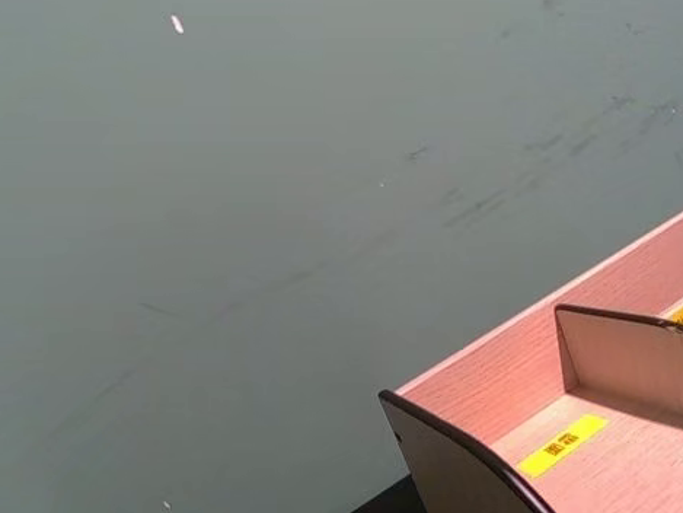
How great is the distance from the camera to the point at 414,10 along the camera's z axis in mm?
391

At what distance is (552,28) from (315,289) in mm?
260

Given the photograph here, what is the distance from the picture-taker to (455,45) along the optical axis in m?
0.405

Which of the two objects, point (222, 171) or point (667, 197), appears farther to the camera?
point (667, 197)

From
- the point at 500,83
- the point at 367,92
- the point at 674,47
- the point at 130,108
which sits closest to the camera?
the point at 130,108

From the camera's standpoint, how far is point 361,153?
0.396 m

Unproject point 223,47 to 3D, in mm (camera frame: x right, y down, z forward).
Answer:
(-73, -128, 354)

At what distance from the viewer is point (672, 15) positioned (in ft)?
1.517

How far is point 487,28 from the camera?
0.411 meters

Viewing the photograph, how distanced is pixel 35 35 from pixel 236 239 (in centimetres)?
16.4

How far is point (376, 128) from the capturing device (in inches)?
15.59

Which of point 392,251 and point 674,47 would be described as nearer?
point 392,251

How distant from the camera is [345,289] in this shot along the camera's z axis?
1.340 feet

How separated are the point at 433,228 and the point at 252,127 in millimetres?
149

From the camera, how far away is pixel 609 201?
474 millimetres

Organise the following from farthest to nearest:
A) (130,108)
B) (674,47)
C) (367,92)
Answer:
(674,47), (367,92), (130,108)

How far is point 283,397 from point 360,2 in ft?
0.895

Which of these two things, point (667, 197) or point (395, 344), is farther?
point (667, 197)

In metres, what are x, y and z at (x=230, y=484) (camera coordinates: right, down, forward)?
(-0.079, 0.164, 0.405)

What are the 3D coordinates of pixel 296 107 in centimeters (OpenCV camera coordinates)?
(-2.9, -9.7, 37.5)

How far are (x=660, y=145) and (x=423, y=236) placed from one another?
22.7 centimetres

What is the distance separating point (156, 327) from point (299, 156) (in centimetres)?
14.5

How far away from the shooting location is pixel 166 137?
35.1 cm
